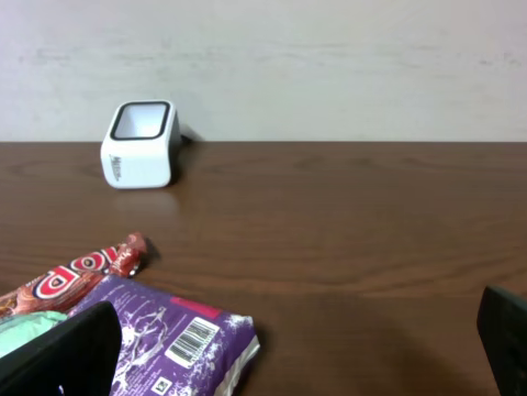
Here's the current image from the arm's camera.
Determine whether the purple packet is positioned to the right of the gripper in the frame. No
Is the small white box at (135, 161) to your left, gripper-wise? Yes
Determine the vertical component, in the gripper camera image, of the purple packet's offset from the gripper's pointing line. No need to be exact. Down: 0.09 m
